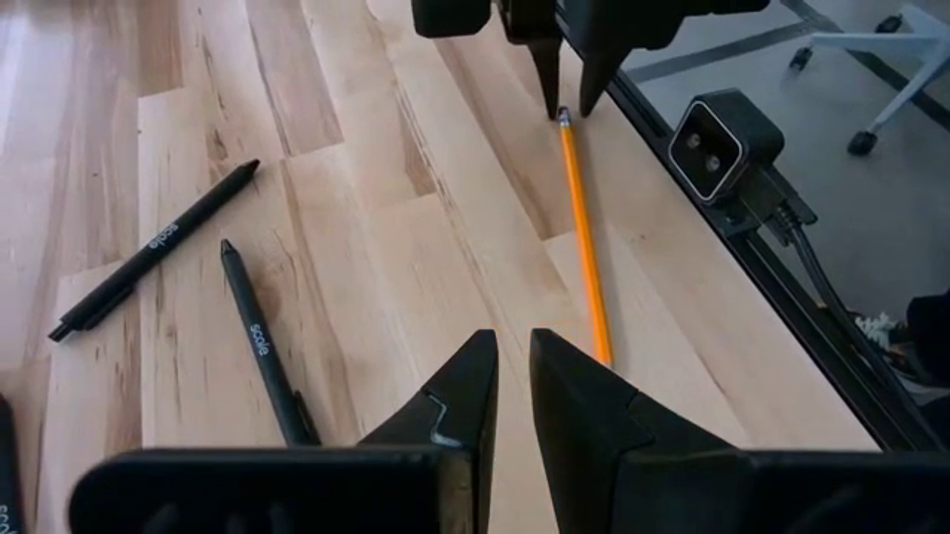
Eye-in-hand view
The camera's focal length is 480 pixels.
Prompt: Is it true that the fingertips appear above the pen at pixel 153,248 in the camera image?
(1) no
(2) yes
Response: (1)

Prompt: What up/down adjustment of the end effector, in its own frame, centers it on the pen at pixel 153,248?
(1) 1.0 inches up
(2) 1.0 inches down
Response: (2)

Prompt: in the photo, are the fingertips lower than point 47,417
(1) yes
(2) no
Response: (2)

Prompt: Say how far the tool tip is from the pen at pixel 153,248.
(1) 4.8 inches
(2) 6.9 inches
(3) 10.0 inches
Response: (3)

